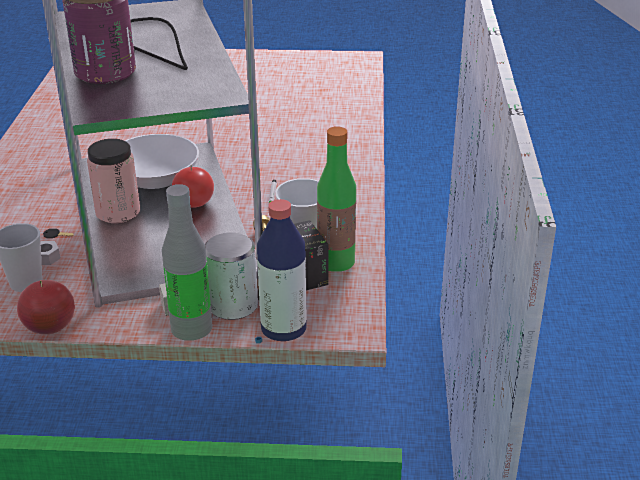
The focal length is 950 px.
How far from the camera would you say the jar near 113,180 is? In feet, please. -> That's 5.0 ft.
How far from the camera would you say the bowl near 161,158 is? In feet, please. -> That's 5.7 ft.
How far from the camera would you say the can near 232,275 is? In feet, please. -> That's 4.4 ft.
How far from the camera would you say the surface at 215,218 is? In feet, please. -> That's 5.2 ft.
How far from the camera would you say the nut near 49,252 is? In feet, please. -> That's 4.9 ft.
How far from the camera would you say the surface at 121,189 is? In feet, please. -> That's 5.1 ft.
